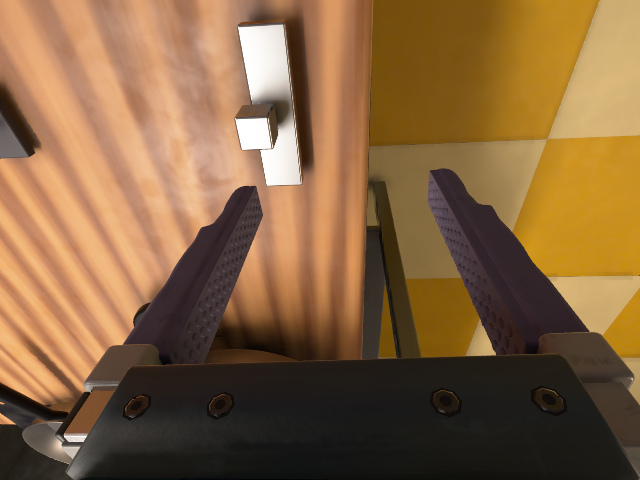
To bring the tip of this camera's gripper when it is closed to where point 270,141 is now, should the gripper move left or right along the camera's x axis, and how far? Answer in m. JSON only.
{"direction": "left", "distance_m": 0.047}

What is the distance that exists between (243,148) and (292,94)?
0.057m

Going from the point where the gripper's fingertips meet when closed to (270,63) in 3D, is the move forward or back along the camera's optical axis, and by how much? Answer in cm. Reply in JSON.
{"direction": "forward", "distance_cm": 8.7}

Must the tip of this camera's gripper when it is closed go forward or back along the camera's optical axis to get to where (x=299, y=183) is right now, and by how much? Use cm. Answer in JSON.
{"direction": "forward", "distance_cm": 15.1}

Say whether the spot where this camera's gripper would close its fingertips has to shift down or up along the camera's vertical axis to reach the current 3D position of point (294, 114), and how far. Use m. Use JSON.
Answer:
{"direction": "up", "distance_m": 0.079}

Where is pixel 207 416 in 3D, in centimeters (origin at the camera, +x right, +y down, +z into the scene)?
(-1.9, 2.9, 5.7)

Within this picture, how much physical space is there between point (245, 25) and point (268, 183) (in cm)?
12.5

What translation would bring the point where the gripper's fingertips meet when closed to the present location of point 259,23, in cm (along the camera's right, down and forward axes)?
(-5.3, -12.8, 7.2)

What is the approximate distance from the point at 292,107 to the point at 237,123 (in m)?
0.050

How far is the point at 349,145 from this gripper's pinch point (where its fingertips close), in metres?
0.163

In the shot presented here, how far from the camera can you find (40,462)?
8.161ft

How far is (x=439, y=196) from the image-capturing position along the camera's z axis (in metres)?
0.141

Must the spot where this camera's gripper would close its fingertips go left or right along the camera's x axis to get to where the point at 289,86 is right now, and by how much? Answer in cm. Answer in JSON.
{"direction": "left", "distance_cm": 3.4}

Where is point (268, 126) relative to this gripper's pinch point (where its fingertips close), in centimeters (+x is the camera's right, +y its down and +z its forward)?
(-4.8, -6.0, 8.3)

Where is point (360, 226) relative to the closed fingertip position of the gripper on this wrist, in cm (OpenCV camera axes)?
(3.4, 0.8, 21.0)

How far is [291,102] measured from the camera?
10.66 inches

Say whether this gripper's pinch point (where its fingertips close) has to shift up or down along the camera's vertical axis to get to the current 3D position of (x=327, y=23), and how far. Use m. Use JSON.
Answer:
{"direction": "up", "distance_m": 0.138}

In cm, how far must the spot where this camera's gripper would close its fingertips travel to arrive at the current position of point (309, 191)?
18.5

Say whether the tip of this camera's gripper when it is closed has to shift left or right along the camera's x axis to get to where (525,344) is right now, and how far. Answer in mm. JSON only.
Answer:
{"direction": "right", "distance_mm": 34}

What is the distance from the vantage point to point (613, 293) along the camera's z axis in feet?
5.573
